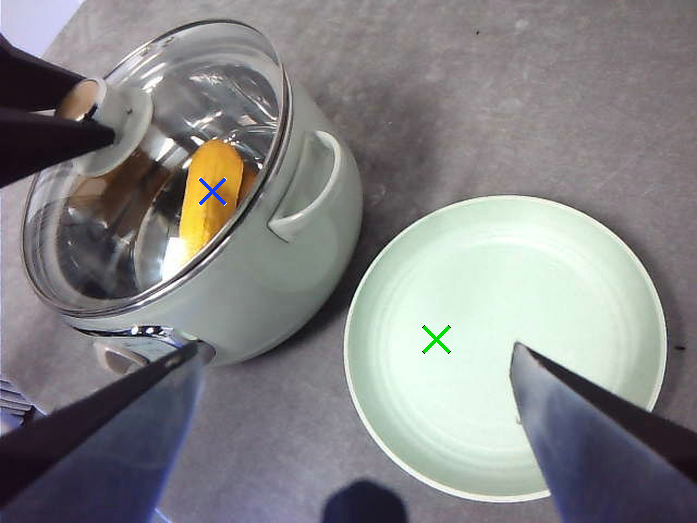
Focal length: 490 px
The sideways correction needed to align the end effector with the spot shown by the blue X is 11.6 cm to the left.
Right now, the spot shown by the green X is 22.8 cm from the gripper tips.
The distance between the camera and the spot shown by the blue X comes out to 39.6 cm.
